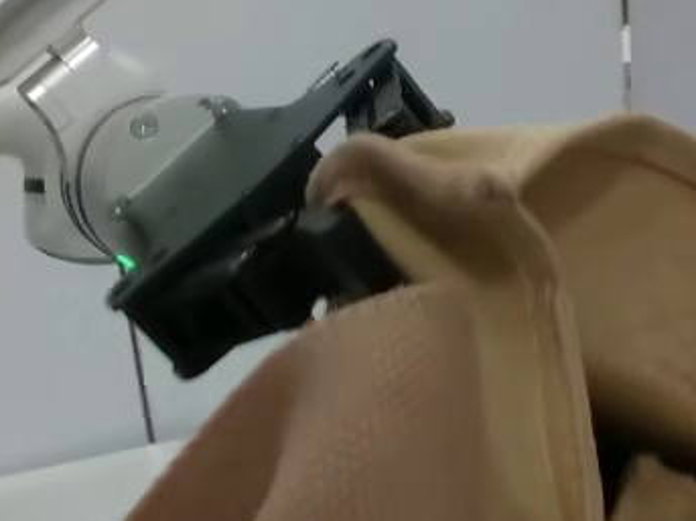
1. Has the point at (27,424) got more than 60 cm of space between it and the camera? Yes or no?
yes
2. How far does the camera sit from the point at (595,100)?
94.8 cm
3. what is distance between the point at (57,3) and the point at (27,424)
55.2 cm
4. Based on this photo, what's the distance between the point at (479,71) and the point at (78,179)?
57.7 cm
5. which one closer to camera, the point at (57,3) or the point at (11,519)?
the point at (57,3)
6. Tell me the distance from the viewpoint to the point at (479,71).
91.7 cm
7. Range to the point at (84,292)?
85.9 cm
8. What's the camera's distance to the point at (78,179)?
38.1 cm
